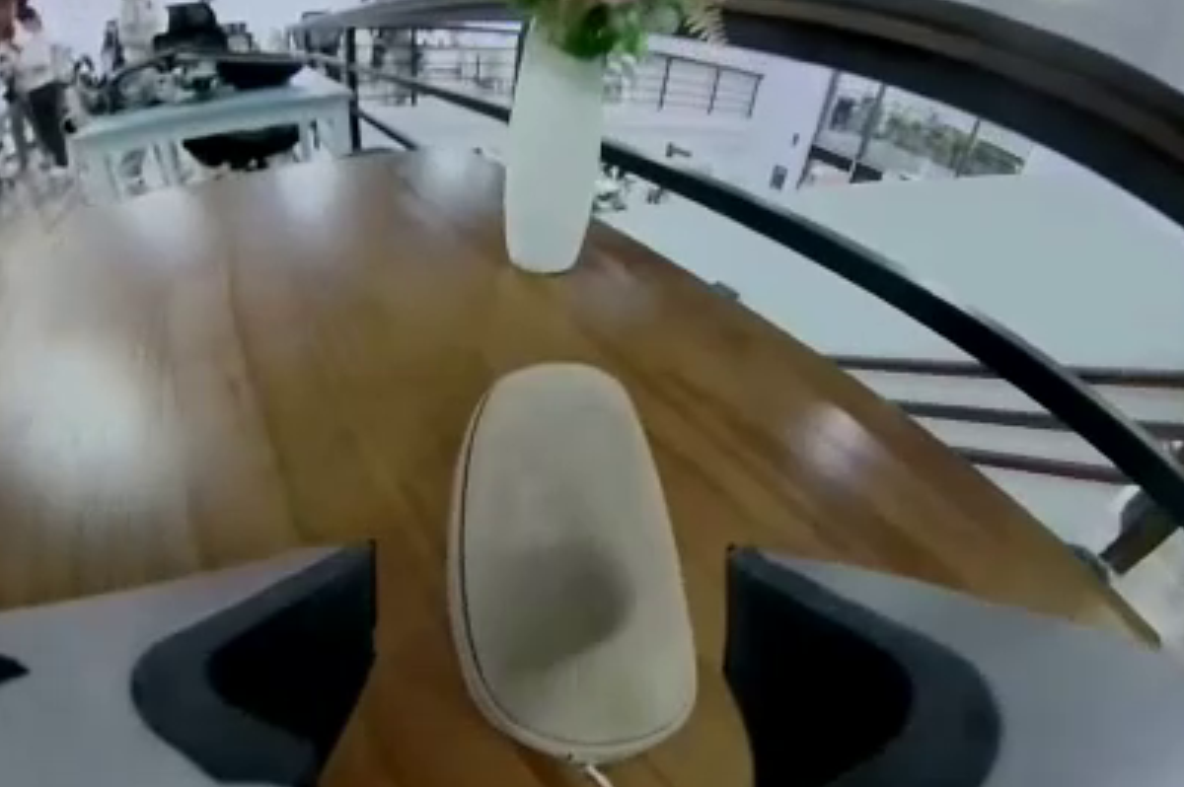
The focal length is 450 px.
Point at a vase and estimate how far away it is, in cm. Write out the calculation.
Location: (555, 158)
Opposite edges: (507, 146), (599, 151)
Apparent span = √((599 - 507)² + (151 - 146)²) = 92 px
True span ≈ 7.1 cm
Depth = focal length · true span / apparent span = 450 · 7.1 / 92 = 34.7 cm
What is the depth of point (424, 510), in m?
0.19
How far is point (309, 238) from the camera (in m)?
0.40
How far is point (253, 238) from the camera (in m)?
0.39
